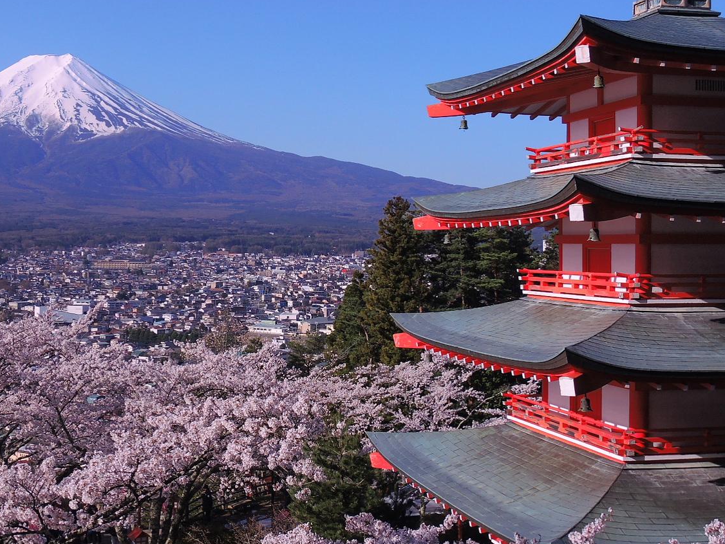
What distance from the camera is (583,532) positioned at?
7.23 m

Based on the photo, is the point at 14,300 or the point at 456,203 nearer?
the point at 456,203

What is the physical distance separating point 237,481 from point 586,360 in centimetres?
809

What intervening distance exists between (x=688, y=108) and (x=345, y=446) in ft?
25.6

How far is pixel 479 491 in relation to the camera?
9.10m

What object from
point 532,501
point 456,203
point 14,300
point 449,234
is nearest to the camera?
point 532,501

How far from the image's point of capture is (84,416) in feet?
53.9

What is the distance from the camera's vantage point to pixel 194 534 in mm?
15908

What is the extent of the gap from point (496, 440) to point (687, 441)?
241 centimetres

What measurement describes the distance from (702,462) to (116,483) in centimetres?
679

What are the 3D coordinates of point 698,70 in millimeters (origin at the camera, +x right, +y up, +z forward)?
(3478, 2111, 8471)

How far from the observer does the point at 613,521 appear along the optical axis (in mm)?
7722

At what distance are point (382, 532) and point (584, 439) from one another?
318 centimetres

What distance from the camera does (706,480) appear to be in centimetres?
841

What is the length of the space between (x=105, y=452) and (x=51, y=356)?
28.5 feet

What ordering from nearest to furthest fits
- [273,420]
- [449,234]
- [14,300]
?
[273,420], [449,234], [14,300]

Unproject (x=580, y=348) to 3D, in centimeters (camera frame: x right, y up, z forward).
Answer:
(207, -72, 795)

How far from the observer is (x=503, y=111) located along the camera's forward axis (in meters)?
11.1

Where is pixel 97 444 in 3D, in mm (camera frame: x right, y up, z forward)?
(-4926, -3195, 14577)

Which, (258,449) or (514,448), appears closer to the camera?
(514,448)

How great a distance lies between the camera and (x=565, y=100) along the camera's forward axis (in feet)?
34.2

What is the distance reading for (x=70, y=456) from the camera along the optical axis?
15.3 m
